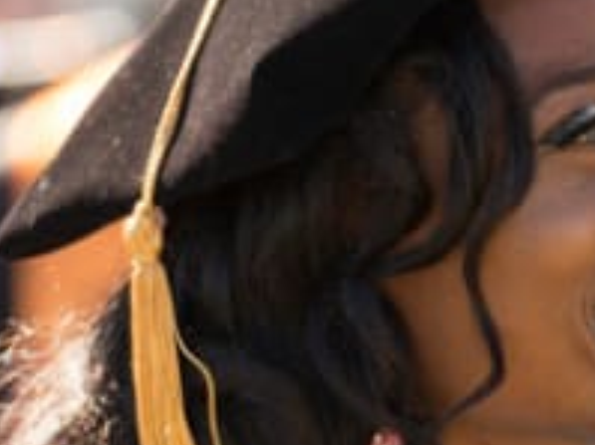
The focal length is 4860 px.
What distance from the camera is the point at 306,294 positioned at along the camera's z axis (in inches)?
151

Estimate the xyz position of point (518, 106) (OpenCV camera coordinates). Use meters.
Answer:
(0.17, -0.09, 3.79)

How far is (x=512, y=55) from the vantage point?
3.80 m

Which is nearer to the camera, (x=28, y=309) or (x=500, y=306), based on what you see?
(x=500, y=306)

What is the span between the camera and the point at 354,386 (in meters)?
3.79

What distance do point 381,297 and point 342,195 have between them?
0.09 m

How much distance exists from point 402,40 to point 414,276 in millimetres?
187

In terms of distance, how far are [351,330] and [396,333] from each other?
37 mm

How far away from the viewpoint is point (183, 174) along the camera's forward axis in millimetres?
3771

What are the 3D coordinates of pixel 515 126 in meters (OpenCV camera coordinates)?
(0.17, -0.07, 3.79)

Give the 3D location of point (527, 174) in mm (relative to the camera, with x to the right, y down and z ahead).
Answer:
(179, -37, 3775)

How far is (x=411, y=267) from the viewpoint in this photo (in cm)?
379

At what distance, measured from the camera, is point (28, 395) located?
13.4 feet

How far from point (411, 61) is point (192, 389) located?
31 cm

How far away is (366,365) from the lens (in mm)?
3799

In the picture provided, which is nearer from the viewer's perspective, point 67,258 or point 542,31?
point 542,31

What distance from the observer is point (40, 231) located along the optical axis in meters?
3.93

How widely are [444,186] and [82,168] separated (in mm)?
310

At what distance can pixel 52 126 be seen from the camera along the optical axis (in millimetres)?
7297

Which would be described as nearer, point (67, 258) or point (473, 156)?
point (473, 156)

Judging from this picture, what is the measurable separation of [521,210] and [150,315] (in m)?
0.31
